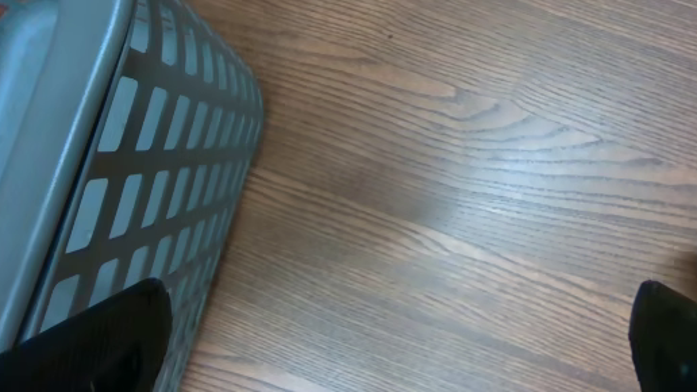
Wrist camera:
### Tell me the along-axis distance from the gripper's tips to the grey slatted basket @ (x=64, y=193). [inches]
Approx. 1.7 inches.

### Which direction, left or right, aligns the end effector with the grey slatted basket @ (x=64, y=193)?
I'd say left.

